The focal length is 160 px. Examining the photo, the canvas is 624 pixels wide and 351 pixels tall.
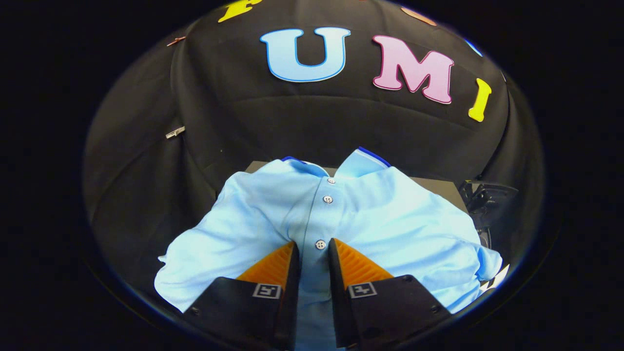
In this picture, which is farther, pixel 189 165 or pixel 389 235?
pixel 189 165

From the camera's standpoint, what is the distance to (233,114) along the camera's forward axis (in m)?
0.624

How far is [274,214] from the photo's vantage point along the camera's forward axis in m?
0.160

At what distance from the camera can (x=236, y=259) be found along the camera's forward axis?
12.2cm

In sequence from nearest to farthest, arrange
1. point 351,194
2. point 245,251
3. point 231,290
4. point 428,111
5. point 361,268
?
point 231,290 < point 361,268 < point 245,251 < point 351,194 < point 428,111

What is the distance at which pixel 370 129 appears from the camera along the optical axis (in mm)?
636

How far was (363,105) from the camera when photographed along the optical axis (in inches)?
21.96

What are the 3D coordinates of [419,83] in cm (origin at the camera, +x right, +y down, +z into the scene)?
(42.0, -46.0, 41.6)

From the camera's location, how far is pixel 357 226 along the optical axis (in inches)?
5.96

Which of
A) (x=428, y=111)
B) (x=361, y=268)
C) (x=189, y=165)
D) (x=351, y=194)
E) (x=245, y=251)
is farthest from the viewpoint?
(x=189, y=165)

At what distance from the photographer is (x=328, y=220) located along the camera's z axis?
0.496 feet

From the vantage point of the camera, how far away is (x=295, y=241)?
0.139m

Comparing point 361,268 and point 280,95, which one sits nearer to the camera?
point 361,268

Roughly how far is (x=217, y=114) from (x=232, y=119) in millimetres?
101

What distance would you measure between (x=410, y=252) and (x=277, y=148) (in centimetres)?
75.1

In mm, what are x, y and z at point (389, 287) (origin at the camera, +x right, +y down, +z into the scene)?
(39, 65, 60)

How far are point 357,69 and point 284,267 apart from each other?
677 mm

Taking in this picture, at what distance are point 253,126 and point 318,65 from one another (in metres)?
0.432

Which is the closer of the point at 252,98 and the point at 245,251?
the point at 245,251

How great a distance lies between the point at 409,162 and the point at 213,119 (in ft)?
3.427

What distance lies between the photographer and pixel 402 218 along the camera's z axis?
0.156 meters

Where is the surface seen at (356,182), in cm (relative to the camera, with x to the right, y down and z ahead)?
(5.1, 0.0, 19.9)

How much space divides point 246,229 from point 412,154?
797 mm
